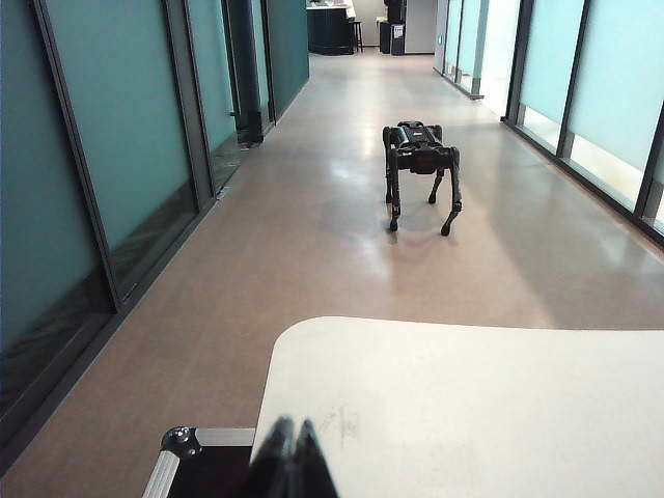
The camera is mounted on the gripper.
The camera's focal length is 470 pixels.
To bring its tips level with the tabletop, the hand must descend 6.5in.
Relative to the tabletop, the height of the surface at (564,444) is 0.0in.
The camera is 9.4in above the tabletop.
